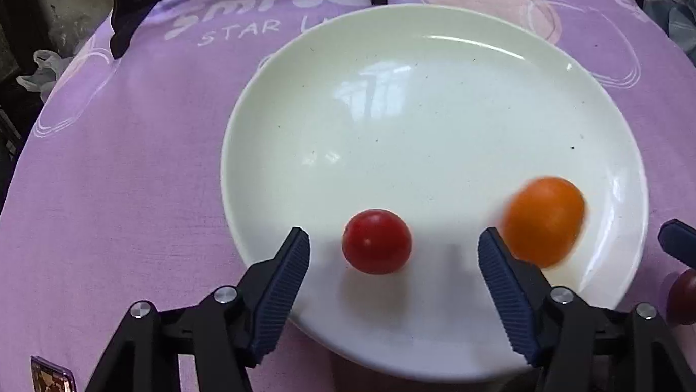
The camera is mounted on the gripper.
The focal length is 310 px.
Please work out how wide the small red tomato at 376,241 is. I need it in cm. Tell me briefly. The breadth of the small red tomato at 376,241 is about 3.1 cm.
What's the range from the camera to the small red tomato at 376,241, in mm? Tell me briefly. The small red tomato at 376,241 has a depth from the camera of 130 mm.
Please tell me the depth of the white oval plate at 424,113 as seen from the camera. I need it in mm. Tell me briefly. The camera sees the white oval plate at 424,113 at a depth of 207 mm.
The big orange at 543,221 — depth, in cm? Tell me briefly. The camera sees the big orange at 543,221 at a depth of 13.2 cm.
